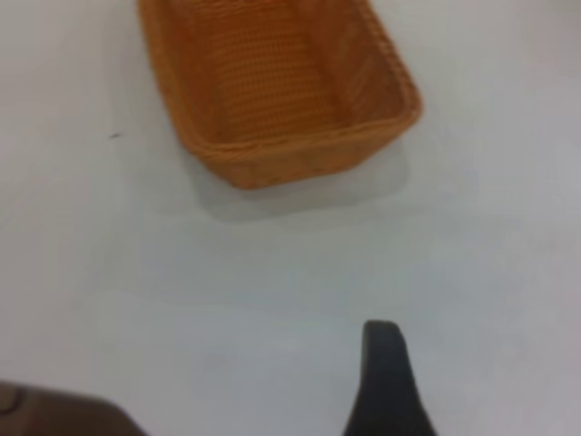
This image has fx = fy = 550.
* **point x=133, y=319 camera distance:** 17.9 inches
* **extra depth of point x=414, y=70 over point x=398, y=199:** 3.4 inches
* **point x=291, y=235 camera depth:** 19.6 inches
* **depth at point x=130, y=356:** 17.3 inches
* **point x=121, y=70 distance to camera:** 23.5 inches
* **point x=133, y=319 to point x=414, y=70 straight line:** 15.4 inches
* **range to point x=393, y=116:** 17.8 inches
